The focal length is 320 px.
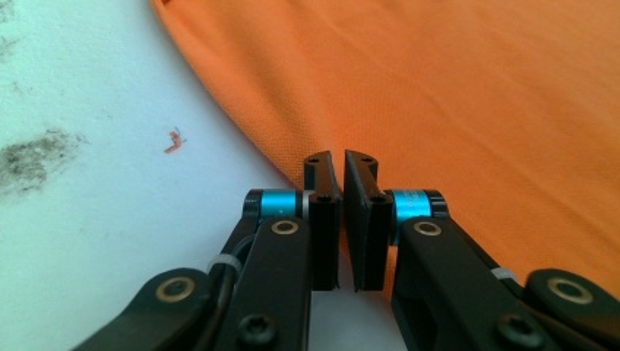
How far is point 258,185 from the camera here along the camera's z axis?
124 mm

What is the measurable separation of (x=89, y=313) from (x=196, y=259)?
0.111ft

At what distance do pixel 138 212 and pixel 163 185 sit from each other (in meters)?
0.013

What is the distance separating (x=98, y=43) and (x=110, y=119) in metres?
0.055

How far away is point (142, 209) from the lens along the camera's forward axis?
115 mm

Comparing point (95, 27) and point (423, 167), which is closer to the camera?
point (423, 167)

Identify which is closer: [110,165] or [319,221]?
[319,221]

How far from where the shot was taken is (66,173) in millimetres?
120

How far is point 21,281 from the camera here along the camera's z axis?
0.099 metres

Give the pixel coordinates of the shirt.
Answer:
(475, 94)

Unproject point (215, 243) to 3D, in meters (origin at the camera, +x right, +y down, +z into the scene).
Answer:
(-0.033, 0.024, 0.111)

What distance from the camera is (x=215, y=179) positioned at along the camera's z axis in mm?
125

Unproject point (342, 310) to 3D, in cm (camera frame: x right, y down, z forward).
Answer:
(1.1, 4.4, 10.4)

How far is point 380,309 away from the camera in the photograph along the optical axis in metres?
0.104

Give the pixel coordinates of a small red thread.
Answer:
(174, 141)

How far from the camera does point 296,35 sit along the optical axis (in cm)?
17.4

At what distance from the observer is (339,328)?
0.331 feet

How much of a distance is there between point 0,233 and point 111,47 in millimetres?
100

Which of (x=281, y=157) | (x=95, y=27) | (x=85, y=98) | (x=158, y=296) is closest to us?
(x=158, y=296)
